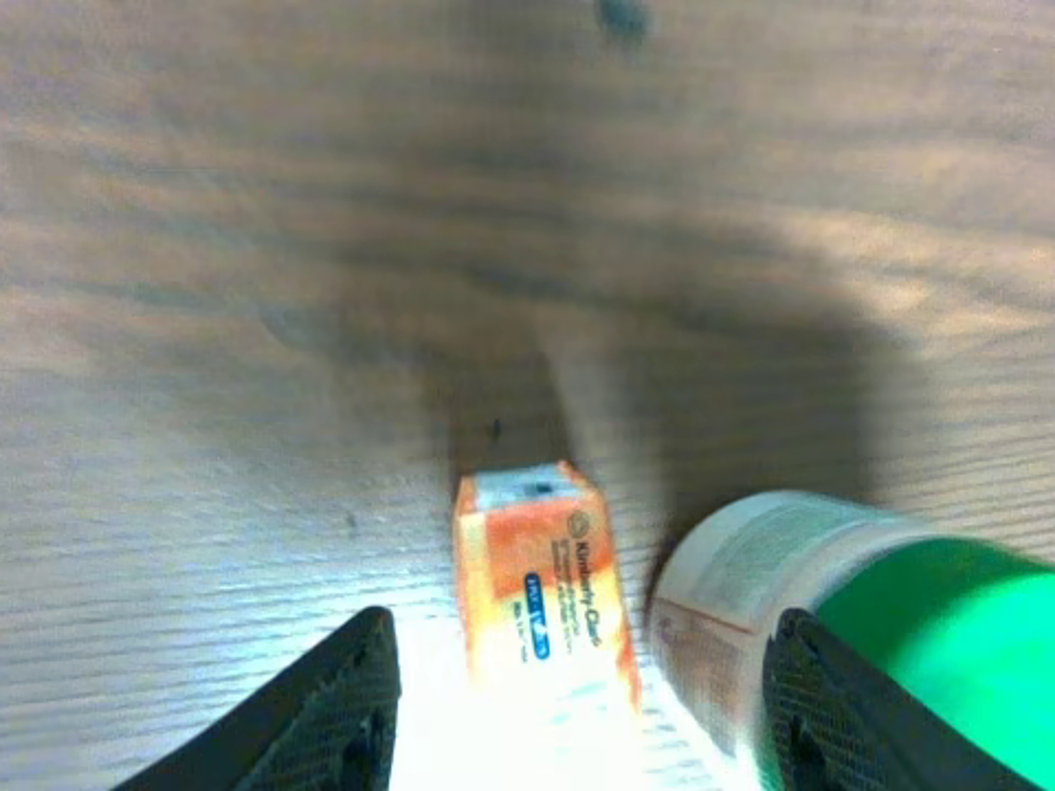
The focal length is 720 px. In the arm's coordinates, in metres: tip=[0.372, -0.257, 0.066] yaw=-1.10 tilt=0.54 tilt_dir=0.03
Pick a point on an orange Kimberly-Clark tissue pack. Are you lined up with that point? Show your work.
Orange Kimberly-Clark tissue pack: pixel (550, 647)
Spot straight below the gripper: (537, 604)
Gap right in the image: about 0.002 m
Gap up in the image: about -0.007 m
Image right, in the arm's axes = (cos(yaw), sin(yaw)) = (cos(-1.10), sin(-1.10)) = (0.454, -0.891)
Image up, in the arm's axes = (-sin(yaw), cos(yaw)) = (0.891, 0.454)
Move = gap right * image right + gap up * image up = 0.002 * (0.454, -0.891) + (-0.007) * (0.891, 0.454) = (-0.005, -0.005) m
Goal = tip + move = (0.372, -0.257) + (-0.005, -0.005) = (0.367, -0.262) m
Length of the move = sqrt((-0.005)^2 + (-0.005)^2) = 0.007 m
Lined up (within 0.02 m)? 0.007 < 0.02, so yes
